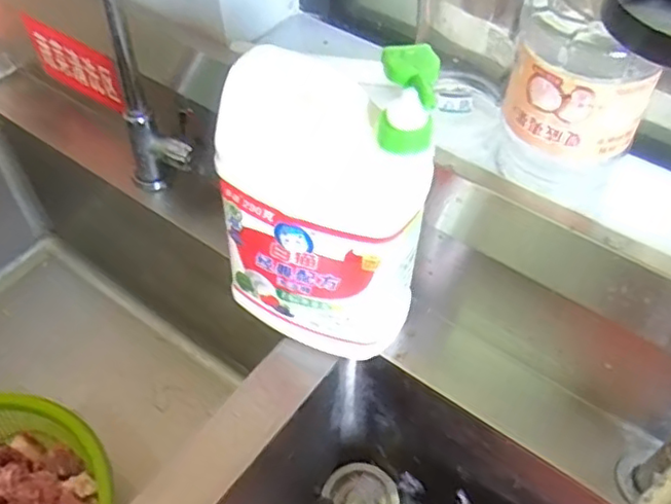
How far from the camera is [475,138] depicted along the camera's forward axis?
545mm

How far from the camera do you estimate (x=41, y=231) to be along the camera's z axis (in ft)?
3.082

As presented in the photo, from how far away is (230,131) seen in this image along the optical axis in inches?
17.20

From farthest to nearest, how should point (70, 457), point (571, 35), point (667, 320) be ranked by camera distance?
point (70, 457)
point (667, 320)
point (571, 35)

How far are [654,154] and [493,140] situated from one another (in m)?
0.123

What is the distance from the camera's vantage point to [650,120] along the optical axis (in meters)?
0.509

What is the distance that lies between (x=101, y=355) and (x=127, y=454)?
0.146 metres

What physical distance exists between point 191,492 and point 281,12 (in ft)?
1.473

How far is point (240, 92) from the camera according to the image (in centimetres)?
42.8

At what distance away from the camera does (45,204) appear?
92.0 centimetres

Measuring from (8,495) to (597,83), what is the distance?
0.640m

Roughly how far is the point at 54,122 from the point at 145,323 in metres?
0.278

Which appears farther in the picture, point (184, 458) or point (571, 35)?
point (184, 458)

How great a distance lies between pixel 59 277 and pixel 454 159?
637 mm

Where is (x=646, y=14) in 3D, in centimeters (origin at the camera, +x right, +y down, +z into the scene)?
(19.4, -14.7, 41.0)

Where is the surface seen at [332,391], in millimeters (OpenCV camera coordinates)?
(-3, 125, 590)

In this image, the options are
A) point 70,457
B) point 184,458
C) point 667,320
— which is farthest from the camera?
point 70,457

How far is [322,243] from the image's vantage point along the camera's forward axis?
442mm

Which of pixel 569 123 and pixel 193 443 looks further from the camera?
pixel 193 443

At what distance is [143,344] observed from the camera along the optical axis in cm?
86.2

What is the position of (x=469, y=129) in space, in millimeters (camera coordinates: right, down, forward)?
(111, -102, 546)

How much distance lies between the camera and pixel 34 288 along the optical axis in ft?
2.957
